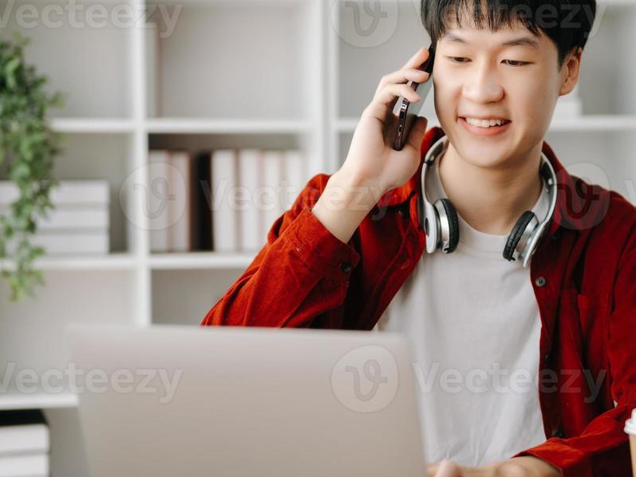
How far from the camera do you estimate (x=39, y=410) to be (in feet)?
11.6

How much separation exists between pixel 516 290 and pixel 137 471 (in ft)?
2.89

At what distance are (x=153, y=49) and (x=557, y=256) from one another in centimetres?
200

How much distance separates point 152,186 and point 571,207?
1852 mm

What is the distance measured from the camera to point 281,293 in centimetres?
165

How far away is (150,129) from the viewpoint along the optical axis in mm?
3316

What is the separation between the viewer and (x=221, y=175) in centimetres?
337

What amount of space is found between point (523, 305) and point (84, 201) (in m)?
1.84

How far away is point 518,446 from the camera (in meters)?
1.76

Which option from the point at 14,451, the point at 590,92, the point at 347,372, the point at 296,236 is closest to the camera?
the point at 347,372

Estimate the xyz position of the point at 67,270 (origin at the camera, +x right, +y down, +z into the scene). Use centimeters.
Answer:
(-77, 10, 360)

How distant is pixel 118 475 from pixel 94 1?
2.60 m

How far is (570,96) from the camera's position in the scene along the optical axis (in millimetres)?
3577

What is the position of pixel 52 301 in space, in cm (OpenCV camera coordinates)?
(-81, 19, 360)

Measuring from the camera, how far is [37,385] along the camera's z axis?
137 inches

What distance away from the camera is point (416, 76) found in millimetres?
1717

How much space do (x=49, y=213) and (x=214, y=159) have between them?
49cm

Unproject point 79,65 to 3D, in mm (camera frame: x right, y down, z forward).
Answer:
(-729, -531, 3573)

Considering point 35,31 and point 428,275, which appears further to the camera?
point 35,31

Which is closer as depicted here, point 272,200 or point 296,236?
point 296,236

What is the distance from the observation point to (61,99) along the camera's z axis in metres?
3.28

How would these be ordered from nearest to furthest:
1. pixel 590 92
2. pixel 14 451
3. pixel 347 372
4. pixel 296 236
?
pixel 347 372 → pixel 296 236 → pixel 14 451 → pixel 590 92
